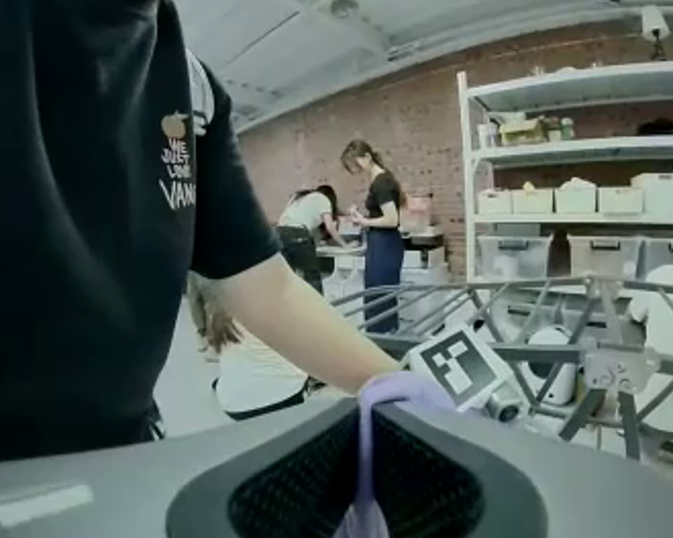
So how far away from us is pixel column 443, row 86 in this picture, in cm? 247.9
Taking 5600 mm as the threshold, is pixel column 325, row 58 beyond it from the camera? no
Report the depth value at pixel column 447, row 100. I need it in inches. 97.6
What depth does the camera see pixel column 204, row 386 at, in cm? 183.1
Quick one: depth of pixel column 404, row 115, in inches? 110.8
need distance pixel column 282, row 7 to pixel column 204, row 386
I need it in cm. 308.1
